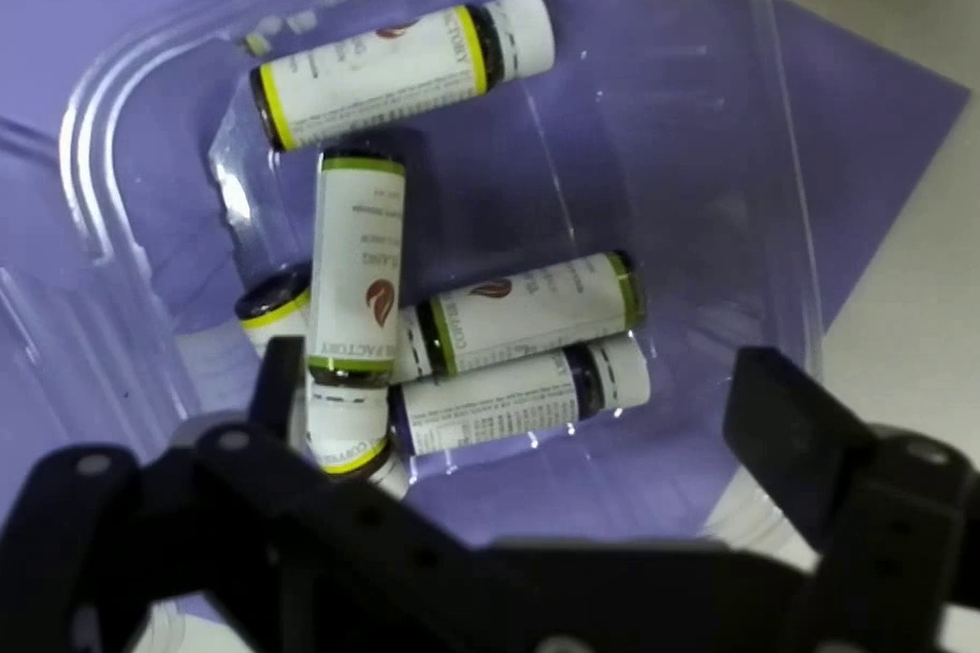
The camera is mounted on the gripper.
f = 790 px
Question: Estimate the camera's range to the cylindrical bottle near (352, 85). Use cm. Number only.
Answer: 20.2

Question: Check the length of the cylindrical bottle near (352, 85). Use cm. Number only.
Answer: 7.8

Question: How much is the width of the cylindrical bottle near (352, 85) (cm)? Number only.
Answer: 2.3

